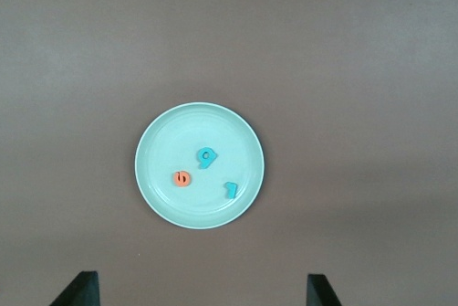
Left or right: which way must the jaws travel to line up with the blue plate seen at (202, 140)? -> Left
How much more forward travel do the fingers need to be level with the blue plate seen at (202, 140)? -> About 400 mm
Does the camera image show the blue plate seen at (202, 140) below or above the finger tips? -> Above
